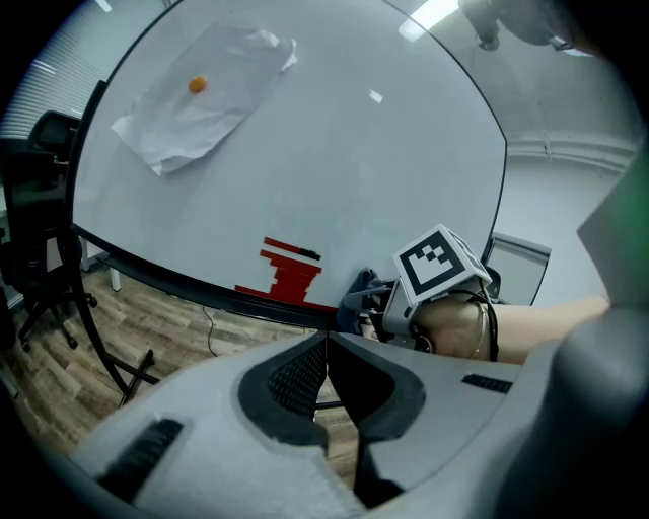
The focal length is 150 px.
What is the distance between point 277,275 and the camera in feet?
0.797

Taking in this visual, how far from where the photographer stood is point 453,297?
123 mm

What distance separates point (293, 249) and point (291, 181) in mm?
102

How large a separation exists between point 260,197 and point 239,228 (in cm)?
5.4

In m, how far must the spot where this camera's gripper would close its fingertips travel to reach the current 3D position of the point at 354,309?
0.107

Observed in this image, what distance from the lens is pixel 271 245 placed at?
0.224m

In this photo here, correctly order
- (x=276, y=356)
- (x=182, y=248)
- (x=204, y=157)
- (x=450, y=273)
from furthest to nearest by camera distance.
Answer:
(x=182, y=248)
(x=204, y=157)
(x=450, y=273)
(x=276, y=356)

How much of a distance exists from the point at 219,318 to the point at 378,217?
1.363m

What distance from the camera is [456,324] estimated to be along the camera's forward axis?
11.1 cm

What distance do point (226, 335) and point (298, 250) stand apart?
115.3 centimetres

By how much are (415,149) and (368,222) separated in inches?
7.18

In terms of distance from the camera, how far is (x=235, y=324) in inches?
43.08

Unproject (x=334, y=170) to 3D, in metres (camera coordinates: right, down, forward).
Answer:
(0.014, -0.137, 0.211)

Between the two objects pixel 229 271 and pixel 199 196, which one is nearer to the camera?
pixel 199 196

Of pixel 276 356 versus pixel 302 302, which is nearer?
pixel 276 356

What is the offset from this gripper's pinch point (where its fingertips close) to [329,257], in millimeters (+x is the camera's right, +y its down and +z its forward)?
(-1, -59, 146)

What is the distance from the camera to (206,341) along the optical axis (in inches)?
32.79

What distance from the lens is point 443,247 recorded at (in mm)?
123

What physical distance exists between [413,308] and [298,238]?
17.9 centimetres

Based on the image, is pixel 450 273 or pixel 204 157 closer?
pixel 450 273

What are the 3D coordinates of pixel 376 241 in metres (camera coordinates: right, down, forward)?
(0.095, -0.036, 0.271)

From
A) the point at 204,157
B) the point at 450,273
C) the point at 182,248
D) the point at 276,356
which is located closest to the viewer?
the point at 276,356

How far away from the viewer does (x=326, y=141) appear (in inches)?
7.59

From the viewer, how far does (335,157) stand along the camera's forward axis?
20.4 centimetres

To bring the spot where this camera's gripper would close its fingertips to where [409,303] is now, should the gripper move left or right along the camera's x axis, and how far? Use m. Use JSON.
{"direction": "right", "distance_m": 0.072}

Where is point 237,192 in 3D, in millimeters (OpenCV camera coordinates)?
(-121, -97, 186)

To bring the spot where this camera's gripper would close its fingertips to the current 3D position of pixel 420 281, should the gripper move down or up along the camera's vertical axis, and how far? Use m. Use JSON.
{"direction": "up", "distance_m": 0.035}
